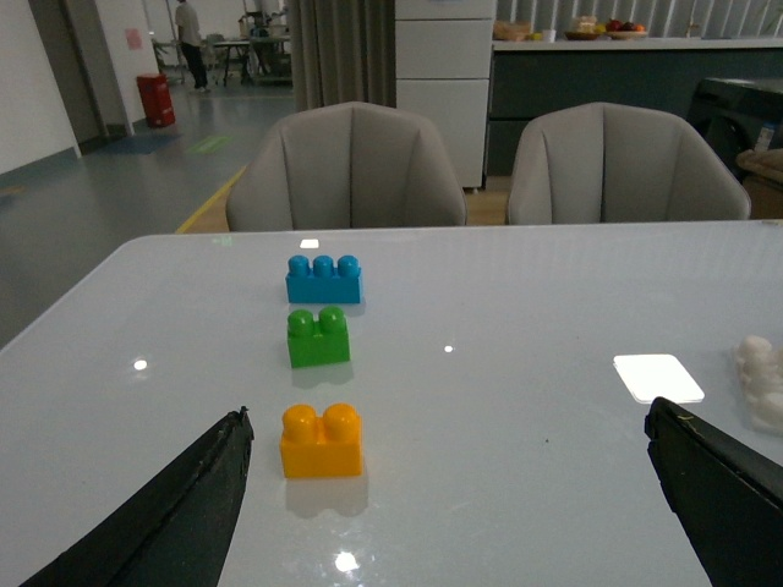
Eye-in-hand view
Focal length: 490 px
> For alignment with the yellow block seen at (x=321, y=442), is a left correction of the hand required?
yes
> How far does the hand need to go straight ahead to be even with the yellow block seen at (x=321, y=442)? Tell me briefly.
The axial distance from the jaws to the yellow block seen at (x=321, y=442) is 0.196 meters.
